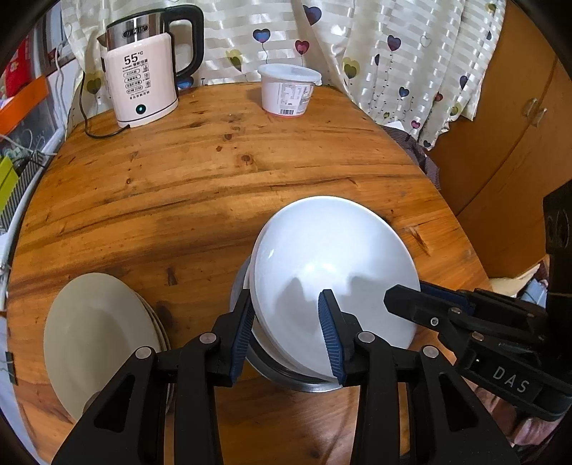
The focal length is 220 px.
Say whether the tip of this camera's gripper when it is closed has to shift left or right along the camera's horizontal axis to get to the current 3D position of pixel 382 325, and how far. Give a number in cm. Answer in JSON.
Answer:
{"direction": "right", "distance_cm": 7.0}

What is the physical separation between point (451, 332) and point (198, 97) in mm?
554

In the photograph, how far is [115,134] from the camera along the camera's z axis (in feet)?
0.981

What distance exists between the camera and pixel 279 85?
1.006 feet

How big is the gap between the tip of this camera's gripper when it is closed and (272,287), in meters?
0.011

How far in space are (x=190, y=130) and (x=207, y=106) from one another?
0.327 feet

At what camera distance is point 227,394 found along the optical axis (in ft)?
0.474

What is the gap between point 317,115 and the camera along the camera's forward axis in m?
0.394

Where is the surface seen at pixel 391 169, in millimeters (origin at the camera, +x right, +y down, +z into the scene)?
(183, -121, 330)

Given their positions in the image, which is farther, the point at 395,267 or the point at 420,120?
the point at 420,120

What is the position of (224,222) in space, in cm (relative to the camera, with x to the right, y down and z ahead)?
(-6.4, -1.9, 23.0)

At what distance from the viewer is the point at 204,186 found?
0.252m

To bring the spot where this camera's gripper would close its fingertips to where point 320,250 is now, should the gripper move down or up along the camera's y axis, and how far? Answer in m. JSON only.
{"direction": "up", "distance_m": 0.027}

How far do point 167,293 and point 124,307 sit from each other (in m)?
0.048

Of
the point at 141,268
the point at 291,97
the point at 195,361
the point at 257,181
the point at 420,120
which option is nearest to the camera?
the point at 195,361

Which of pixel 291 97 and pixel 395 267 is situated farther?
pixel 291 97

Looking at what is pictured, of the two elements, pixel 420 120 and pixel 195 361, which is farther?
pixel 420 120

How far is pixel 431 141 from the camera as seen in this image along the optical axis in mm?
735

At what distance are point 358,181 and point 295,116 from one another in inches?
7.47

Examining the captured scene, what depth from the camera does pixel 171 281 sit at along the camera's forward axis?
0.187 m

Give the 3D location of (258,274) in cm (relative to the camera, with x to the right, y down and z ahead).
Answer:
(-1.4, 1.8, 11.6)

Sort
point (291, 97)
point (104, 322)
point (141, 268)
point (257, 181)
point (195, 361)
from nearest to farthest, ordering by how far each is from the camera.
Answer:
1. point (195, 361)
2. point (104, 322)
3. point (141, 268)
4. point (257, 181)
5. point (291, 97)

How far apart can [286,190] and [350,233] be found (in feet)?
0.430

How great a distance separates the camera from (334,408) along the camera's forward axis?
14.7 cm

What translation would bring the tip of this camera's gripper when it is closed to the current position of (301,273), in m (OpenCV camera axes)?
(0.012, -0.010, 0.027)

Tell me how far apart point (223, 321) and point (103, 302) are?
0.137 meters

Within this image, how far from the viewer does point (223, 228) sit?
225 millimetres
